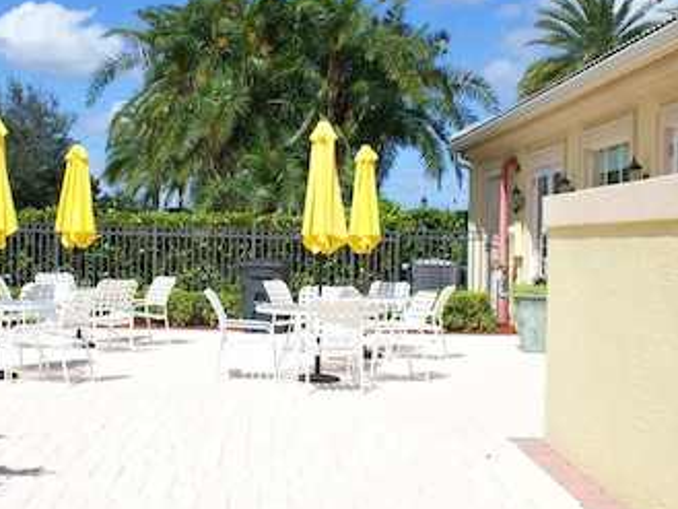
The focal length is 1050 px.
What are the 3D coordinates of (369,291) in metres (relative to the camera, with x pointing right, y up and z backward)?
(0.43, -0.52, -15.20)

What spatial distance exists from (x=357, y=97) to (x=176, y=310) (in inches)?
382

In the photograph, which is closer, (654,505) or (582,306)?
(654,505)

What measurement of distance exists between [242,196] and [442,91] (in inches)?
235

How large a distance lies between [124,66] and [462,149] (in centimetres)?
966

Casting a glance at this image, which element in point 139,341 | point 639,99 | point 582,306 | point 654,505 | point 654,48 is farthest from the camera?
point 139,341

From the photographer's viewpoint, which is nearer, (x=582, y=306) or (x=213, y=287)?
(x=582, y=306)

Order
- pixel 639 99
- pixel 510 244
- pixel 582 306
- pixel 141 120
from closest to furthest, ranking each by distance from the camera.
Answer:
pixel 582 306
pixel 639 99
pixel 510 244
pixel 141 120

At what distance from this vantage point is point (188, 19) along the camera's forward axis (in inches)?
984

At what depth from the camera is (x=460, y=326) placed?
17.7 meters

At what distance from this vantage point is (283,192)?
23.1 m

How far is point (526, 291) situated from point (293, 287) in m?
5.24

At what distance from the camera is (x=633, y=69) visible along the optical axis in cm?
1134

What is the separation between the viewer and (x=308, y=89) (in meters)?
25.3

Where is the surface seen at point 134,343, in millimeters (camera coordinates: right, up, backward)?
(-2936, -1281, -15057)

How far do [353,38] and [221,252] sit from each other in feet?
25.6

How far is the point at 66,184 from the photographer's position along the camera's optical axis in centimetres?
1447

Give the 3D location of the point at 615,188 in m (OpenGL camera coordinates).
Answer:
(1.51, 0.37, -6.01)

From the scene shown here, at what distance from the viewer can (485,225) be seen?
20.0 meters

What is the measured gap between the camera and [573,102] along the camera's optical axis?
13.9 m

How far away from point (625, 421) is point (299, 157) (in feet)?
62.1

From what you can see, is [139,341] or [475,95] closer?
[139,341]

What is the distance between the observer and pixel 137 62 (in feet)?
85.1
